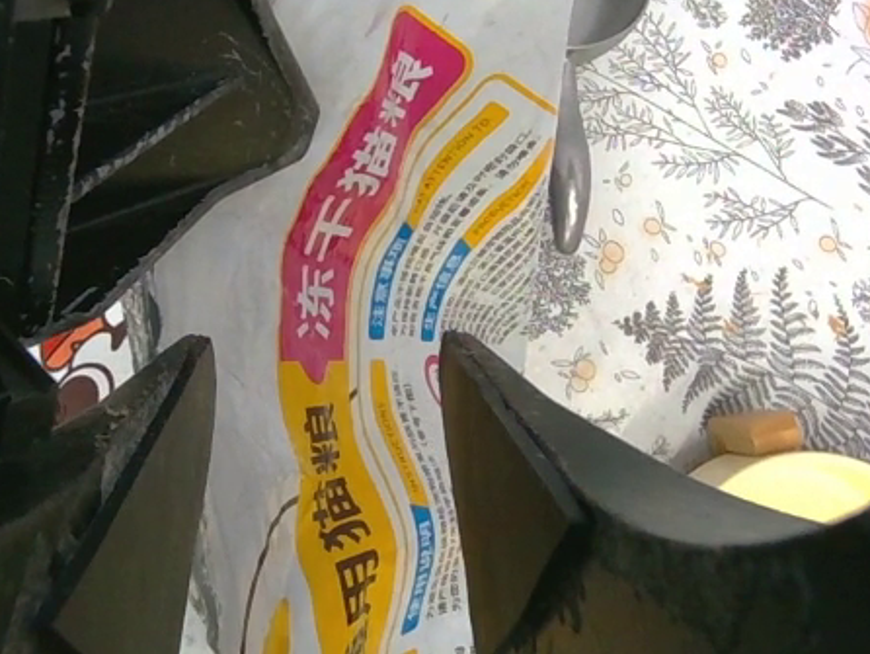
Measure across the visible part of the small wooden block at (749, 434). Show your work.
Actual size ≈ 4.2 cm
Edge pixels: (709, 439), (800, 429)
Size in pixels = √((800 − 709)² + (439 − 429)²) = 92 px
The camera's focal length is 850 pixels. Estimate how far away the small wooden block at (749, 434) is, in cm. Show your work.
Distance from the camera = focal length × actual size / size in pixels = 850 × 4.2 / 92 = 38.8 cm
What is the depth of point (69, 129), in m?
0.089
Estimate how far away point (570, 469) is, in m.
0.085
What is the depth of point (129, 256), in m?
0.128
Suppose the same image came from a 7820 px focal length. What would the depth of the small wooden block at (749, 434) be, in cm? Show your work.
Distance from the camera = focal length × actual size / size in pixels = 7820 × 4.2 / 92 = 357.0 cm
